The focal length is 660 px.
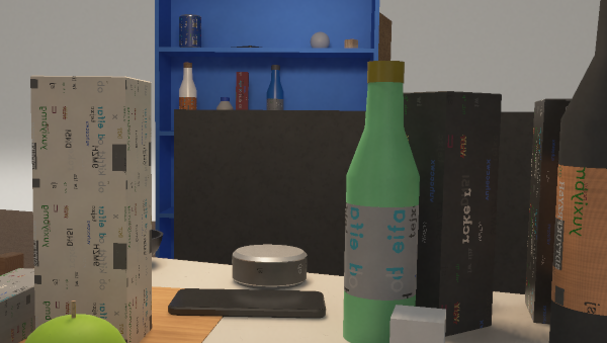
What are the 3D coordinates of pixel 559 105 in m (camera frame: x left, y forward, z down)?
(-0.227, 0.597, -0.058)

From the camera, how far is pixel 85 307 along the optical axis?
495mm

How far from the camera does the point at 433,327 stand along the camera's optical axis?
0.48 meters

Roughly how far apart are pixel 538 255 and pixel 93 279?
0.39 metres

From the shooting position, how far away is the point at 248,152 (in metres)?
1.07

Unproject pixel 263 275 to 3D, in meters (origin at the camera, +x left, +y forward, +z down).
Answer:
(0.043, 0.708, 0.112)

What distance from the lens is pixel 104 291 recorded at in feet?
1.62

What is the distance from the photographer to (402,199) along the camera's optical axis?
527 mm

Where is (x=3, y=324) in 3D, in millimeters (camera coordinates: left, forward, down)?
(230, 496, 117)

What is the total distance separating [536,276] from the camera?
2.006 ft

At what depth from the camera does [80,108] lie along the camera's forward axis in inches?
19.04

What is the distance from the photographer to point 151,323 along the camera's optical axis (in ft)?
1.84

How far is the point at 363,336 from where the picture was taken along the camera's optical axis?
1.758ft

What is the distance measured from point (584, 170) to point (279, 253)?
342mm

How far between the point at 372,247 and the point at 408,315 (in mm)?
62
